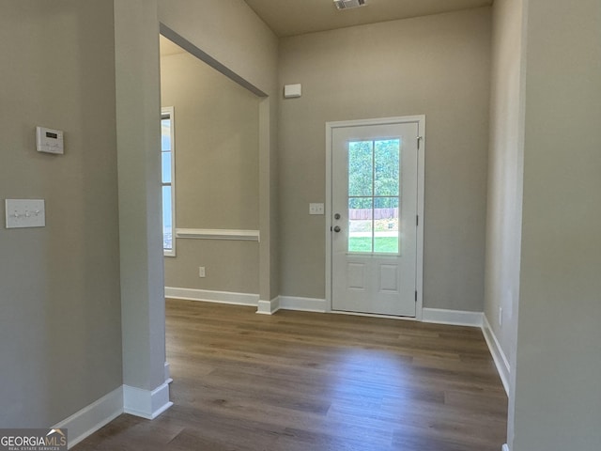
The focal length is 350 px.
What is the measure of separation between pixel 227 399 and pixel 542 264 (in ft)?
5.95

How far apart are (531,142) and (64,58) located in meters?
2.09

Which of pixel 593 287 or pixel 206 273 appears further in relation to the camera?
pixel 206 273

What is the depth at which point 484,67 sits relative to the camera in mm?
3234

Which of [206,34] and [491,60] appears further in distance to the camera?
[491,60]

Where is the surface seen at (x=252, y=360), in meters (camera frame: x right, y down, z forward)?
(-0.37, 1.02, 2.64)

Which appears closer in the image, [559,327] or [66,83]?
[559,327]

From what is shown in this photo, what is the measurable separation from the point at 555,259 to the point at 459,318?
7.41 ft

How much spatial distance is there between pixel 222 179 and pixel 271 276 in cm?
131

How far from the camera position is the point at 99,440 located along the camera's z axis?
1736mm

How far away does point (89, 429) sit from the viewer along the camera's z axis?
178cm

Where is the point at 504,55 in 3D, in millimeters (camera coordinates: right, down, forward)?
(1537, -1276, 2617)

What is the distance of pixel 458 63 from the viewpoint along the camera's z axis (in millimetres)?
3301

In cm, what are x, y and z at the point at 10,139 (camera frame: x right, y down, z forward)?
(-120, -36, 144)

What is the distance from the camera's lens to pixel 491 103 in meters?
3.13

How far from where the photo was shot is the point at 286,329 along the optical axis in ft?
10.8

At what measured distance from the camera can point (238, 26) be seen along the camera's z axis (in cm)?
303

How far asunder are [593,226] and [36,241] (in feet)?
7.57

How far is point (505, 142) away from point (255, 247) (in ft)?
8.73

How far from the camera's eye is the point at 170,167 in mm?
4371

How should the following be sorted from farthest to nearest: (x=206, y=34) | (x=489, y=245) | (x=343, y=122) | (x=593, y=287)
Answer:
(x=343, y=122)
(x=489, y=245)
(x=206, y=34)
(x=593, y=287)

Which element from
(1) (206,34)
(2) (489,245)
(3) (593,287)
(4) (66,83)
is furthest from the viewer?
(2) (489,245)

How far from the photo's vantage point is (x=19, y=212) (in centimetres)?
147
